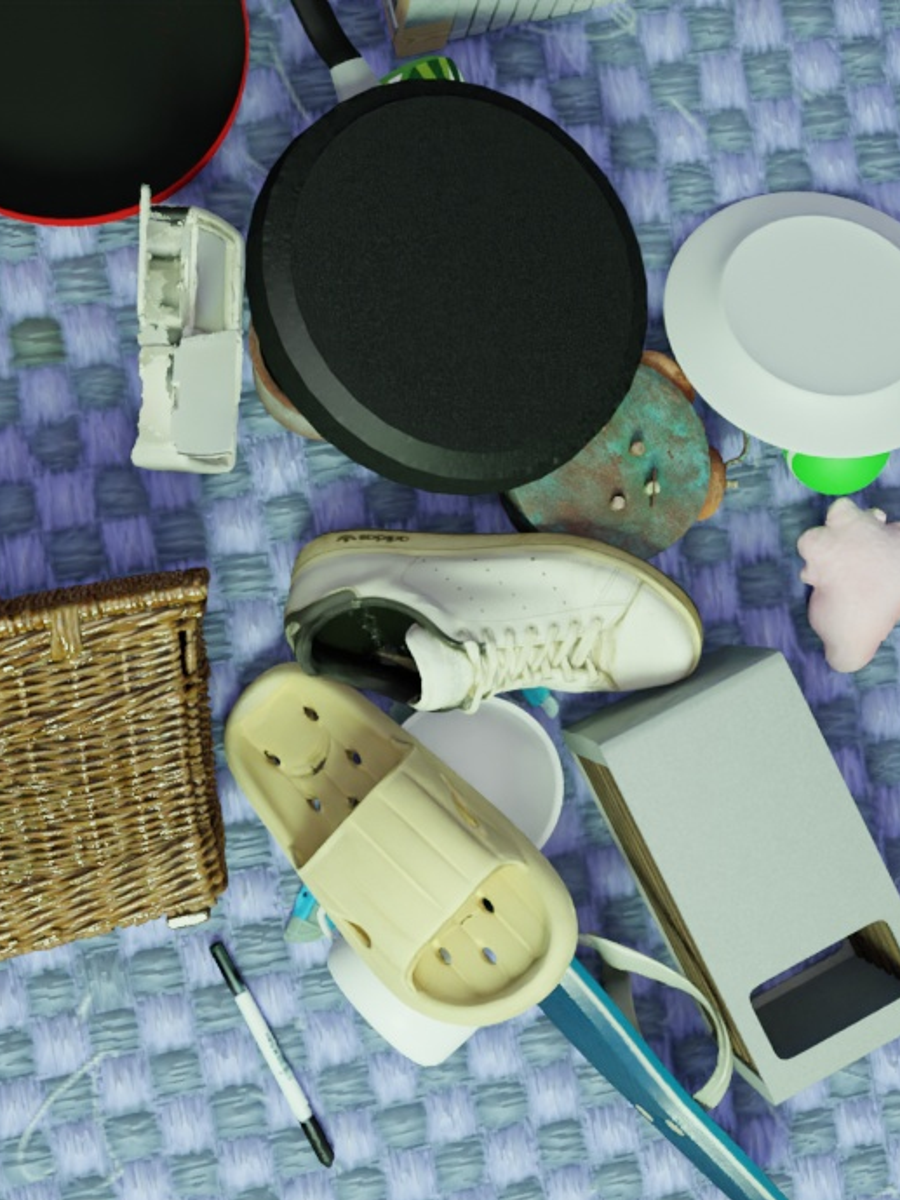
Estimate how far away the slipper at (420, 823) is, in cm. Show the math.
Edges: (240, 694), (544, 997)
Real span across the line of sight ≈ 23.2 cm
Apparent span = √((544 − 240)² + (997 − 694)²) = 429 px
Focal length ≈ 1600 px
Distance = focal length × real span / apparent span = 1600 × 23.2 / 429 = 86.5 cm
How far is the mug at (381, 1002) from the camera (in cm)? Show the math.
Edges: (328, 949), (464, 1042)
Real span across the line of sight ≈ 9.5 cm
Apparent span = √((464 − 328)² + (1042 − 949)²) = 165 px
Distance = focal length × real span / apparent span = 1600 × 9.5 / 165 = 92.1 cm
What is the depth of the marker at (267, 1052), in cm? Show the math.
Edges: (212, 941), (332, 1165)
Real span across the line of sight ≈ 15.1 cm
Apparent span = √((332 − 212)² + (1165 − 941)²) = 254 px
Distance = focal length × real span / apparent span = 1600 × 15.1 / 254 = 95.1 cm
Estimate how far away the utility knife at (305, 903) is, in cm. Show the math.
Edges: (393, 705), (302, 943)
Real span across the line of sight ≈ 15.2 cm
Apparent span = √((393 − 302)² + (943 − 705)²) = 255 px
Distance = focal length × real span / apparent span = 1600 × 15.2 / 255 = 95.4 cm
